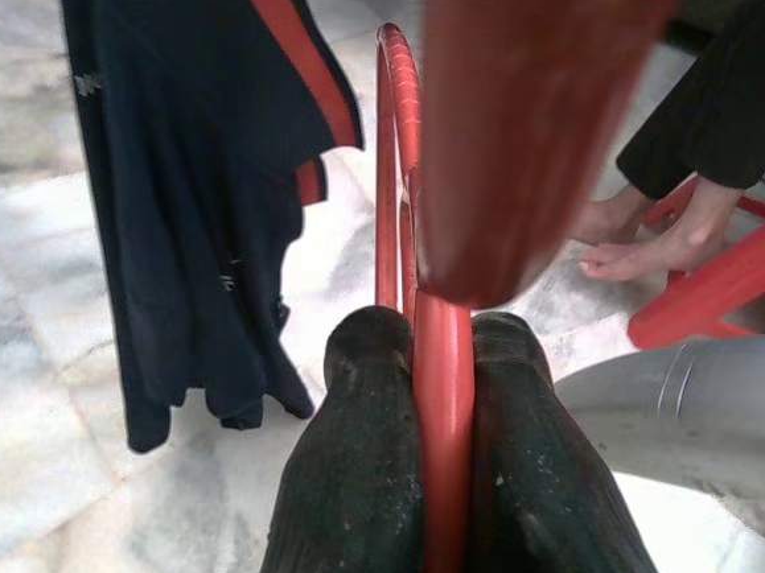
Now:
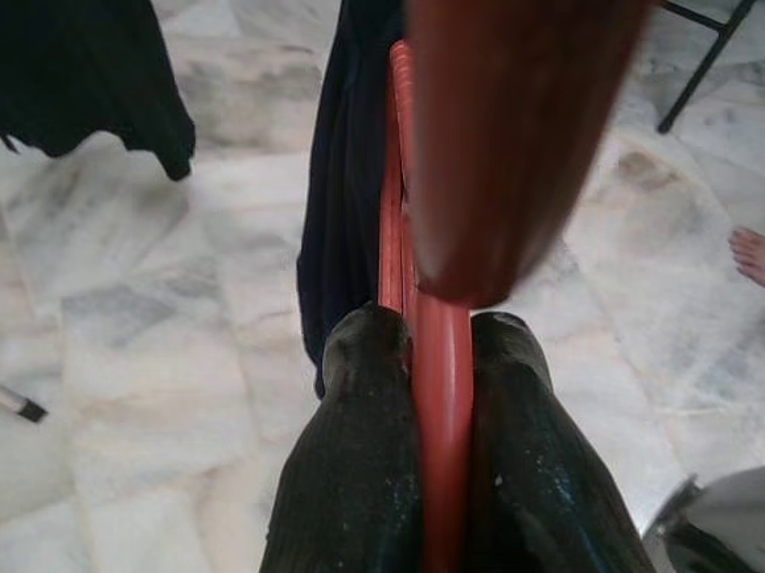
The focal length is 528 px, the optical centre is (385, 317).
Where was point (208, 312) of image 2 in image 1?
[22, 357]
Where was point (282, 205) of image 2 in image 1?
[86, 228]
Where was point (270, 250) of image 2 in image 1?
[83, 277]
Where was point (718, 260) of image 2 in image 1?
hidden
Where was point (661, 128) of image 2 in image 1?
hidden
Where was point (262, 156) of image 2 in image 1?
[54, 178]
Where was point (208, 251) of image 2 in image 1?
[8, 291]
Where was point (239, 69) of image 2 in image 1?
[4, 83]
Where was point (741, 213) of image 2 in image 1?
hidden
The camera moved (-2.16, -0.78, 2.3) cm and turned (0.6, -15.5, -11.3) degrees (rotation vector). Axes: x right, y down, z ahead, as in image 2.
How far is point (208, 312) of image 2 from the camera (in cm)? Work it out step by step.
Same point in image 1: (22, 357)
Lens distortion: small
Without the rotation = (22, 357) rotated by (-0.6, 15.5, 11.3) degrees = (201, 307)
Shift in x = 201 - 208 = -7 px, too small to triangulate
Estimated depth ≈ 85.3 cm
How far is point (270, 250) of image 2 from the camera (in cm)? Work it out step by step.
Same point in image 1: (83, 277)
Lens distortion: small
Without the rotation = (83, 277) rotated by (-0.6, 15.5, 11.3) degrees = (261, 247)
Shift in x = 261 - 270 = -9 px, too small to triangulate
Estimated depth ≈ 90.5 cm
